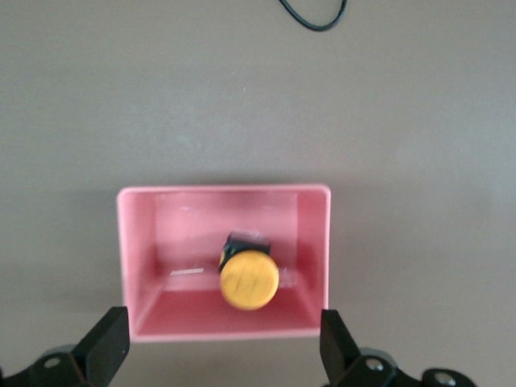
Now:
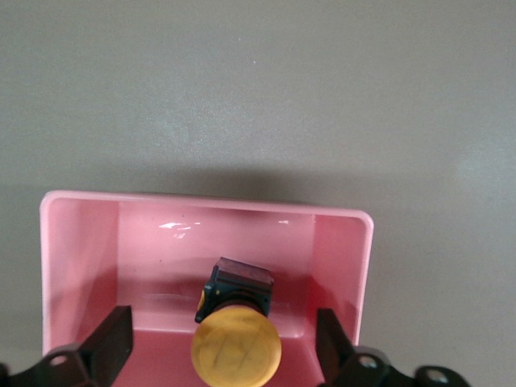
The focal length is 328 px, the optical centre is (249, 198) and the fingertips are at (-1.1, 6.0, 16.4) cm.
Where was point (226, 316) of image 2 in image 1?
[241, 256]
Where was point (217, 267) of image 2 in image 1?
[231, 234]
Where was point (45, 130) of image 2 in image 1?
[97, 149]
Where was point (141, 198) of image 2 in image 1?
[177, 188]
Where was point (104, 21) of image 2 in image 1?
[135, 68]
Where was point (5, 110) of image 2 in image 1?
[68, 137]
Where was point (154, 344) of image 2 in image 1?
[188, 298]
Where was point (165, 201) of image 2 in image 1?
[192, 189]
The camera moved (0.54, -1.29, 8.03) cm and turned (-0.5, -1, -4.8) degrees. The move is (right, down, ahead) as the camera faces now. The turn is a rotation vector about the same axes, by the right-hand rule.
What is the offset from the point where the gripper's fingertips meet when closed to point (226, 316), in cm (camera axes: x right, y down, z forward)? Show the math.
Same point in image 1: (241, 256)
Lens distortion: small
Without the rotation = (241, 256) rotated by (0.5, 1, 4.8) degrees = (242, 252)
Shift in y = 252 − 316 = -64 px
Pixels from centre = 252 − 198 = 54 px
Depth = (focal length × move down − pixels from centre × move ahead) / shift = (328 × (-1.29) − 54 × 8.03) / (-64) = (-423.12 − 433.62) / (-64) = -856.74 / (-64) = 13.4 cm
Right of the camera = (x − centre x) × depth / focal length = (226 − 249) × 13.4 / 328 = -0.9 cm
Down from the camera = (y − centre y) × depth / focal length = (316 − 198) × 13.4 / 328 = 4.8 cm
Offset = (right, down, depth) − fingertips = (-0.9, 4.8, 13.4) − (-1.1, 6.0, 16.4) = (0.2, -1.2, -3.0) cm
Between the fingers? maybe
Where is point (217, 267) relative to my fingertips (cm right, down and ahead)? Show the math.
Same point in image 1: (231, 234)
Lens distortion: small
Without the rotation = (231, 234) rotated by (0.5, 1, 4.8) degrees = (234, 230)
Shift in y = 230 − 267 = -37 px
Pixels from centre = 230 − 198 = 32 px
Depth = (focal length × move down − pixels from centre × move ahead) / shift = (328 × (-1.29) − 32 × 8.03) / (-37) = (-423.12 − 256.96) / (-37) = -680.08 / (-37) = 18.4 cm
Right of the camera = (x − centre x) × depth / focal length = (217 − 249) × 18.4 / 328 = -1.8 cm
Down from the camera = (y − centre y) × depth / focal length = (267 − 198) × 18.4 / 328 = 3.9 cm
Offset = (right, down, depth) − fingertips = (-1.8, 3.9, 18.4) − (-1.1, 6.0, 16.4) = (-0.7, -2.1, 2.0) cm
Between the fingers? no
